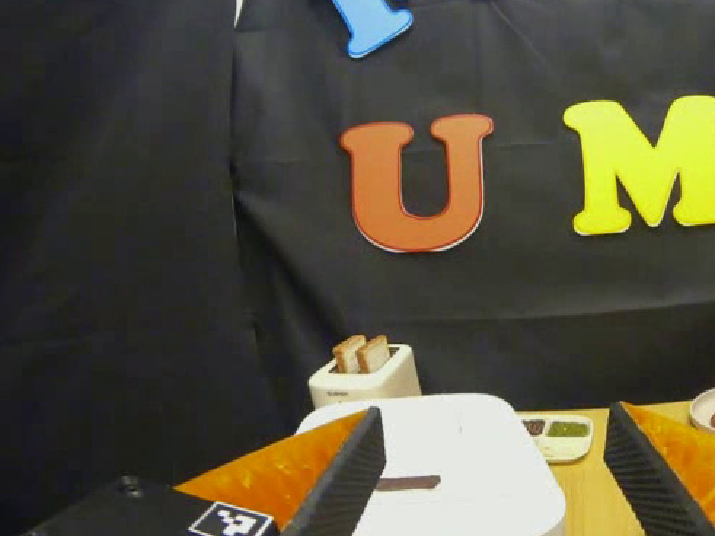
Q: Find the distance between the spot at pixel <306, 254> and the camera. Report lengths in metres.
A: 0.928
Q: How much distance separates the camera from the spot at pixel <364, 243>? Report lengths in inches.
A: 35.1
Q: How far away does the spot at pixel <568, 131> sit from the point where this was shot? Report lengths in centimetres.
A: 74.2
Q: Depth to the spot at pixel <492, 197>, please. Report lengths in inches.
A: 31.7
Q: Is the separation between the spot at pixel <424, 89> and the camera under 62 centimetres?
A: No
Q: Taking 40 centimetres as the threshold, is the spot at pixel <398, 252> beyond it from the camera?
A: Yes
